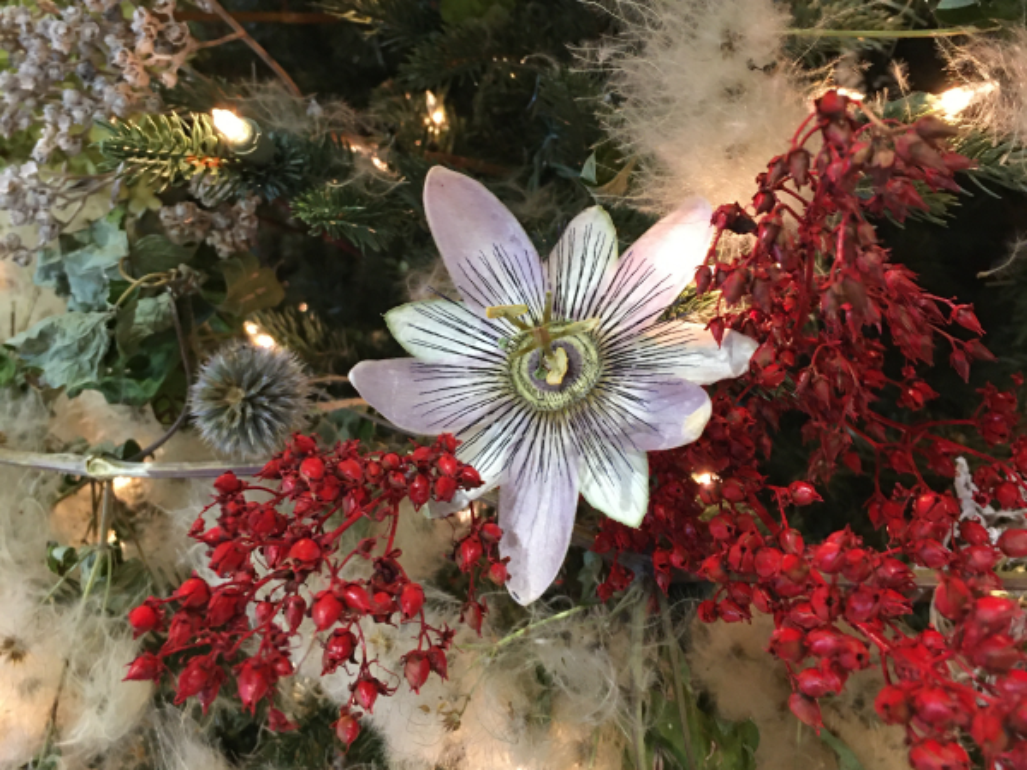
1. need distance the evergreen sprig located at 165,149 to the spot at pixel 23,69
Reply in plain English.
Measured in 3D, the distance from the evergreen sprig located at 165,149 to the spot at pixel 23,69 is 5.3 cm.
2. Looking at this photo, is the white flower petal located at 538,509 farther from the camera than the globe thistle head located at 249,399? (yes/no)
no
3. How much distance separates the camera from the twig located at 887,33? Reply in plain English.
The distance between the camera and the twig located at 887,33 comes out to 23.6 cm.
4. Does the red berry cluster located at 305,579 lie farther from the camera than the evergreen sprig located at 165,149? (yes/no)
no
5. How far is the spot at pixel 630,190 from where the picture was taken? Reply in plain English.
The distance between the camera and the spot at pixel 630,190 comes out to 26.4 cm.
